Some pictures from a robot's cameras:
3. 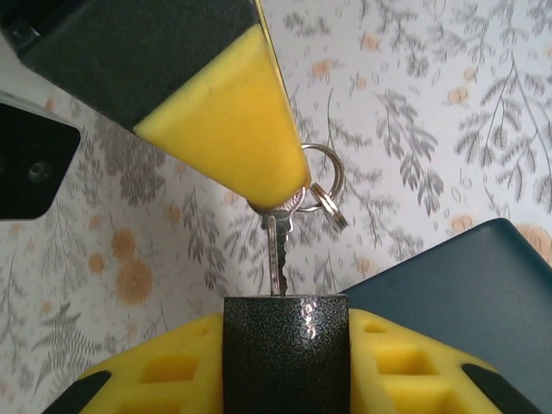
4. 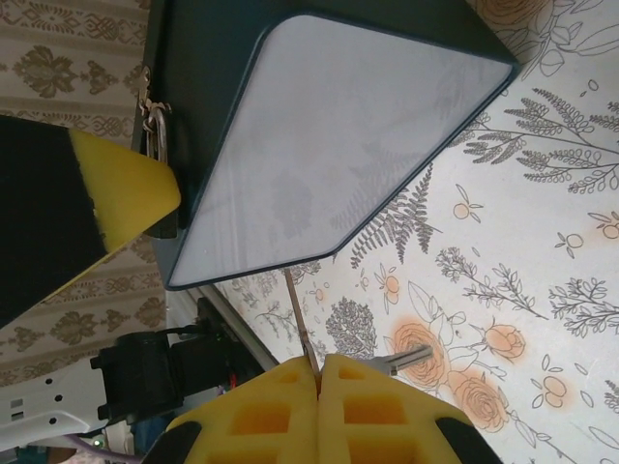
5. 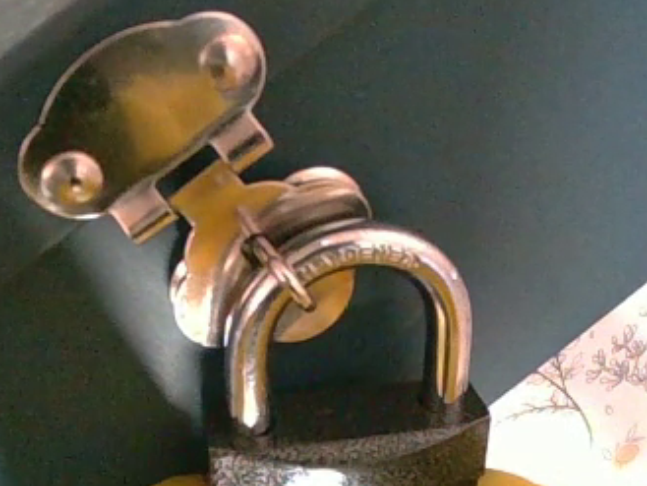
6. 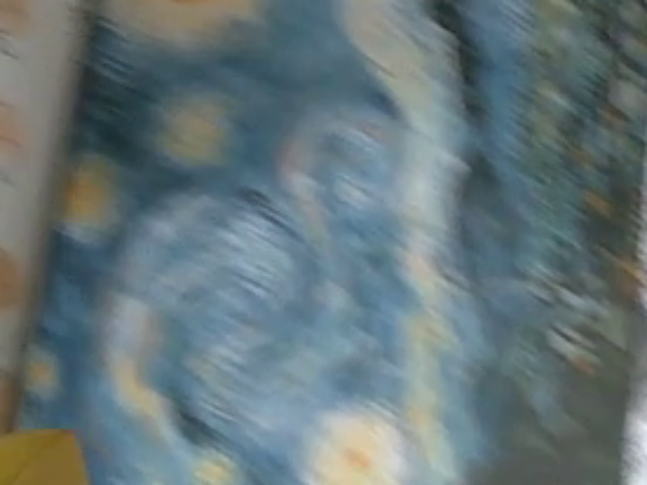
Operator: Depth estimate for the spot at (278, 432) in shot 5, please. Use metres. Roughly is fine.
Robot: 0.09 m
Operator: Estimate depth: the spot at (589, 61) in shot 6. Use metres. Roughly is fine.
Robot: 0.20 m
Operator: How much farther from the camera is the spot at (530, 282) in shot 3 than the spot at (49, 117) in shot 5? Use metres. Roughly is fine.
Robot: 0.15 m
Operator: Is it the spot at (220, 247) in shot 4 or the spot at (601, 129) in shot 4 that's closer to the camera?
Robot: the spot at (601, 129) in shot 4
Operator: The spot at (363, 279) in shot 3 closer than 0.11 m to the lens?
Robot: no
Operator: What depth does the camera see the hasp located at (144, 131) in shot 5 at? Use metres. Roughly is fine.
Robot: 0.07 m
